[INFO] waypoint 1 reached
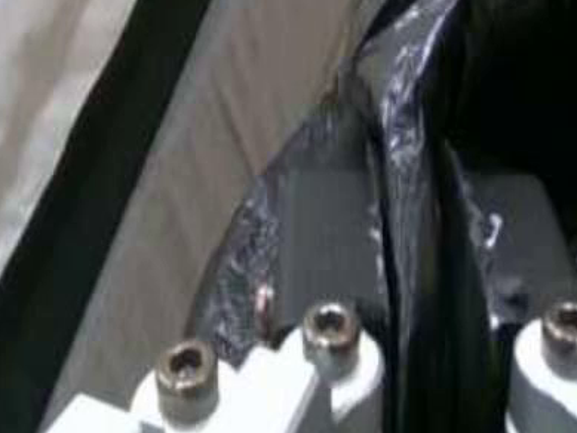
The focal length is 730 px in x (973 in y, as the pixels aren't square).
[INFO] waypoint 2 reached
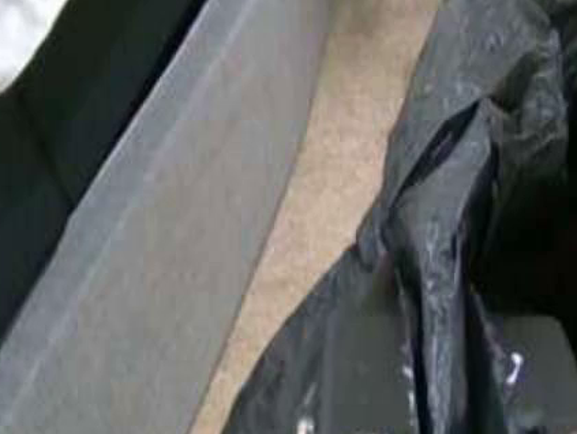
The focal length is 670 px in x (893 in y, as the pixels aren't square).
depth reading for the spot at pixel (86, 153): 21.7 in
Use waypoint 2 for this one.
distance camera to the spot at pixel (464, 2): 6.0 in
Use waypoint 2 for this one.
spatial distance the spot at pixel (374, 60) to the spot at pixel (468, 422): 35.2 in
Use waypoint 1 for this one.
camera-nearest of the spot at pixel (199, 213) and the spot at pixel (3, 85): The spot at pixel (3, 85)
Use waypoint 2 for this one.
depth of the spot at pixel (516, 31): 5.7 in
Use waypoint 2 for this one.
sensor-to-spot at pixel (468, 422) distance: 3.9 in
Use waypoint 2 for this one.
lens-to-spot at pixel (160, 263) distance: 22.8 in
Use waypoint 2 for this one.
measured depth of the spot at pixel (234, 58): 27.9 in
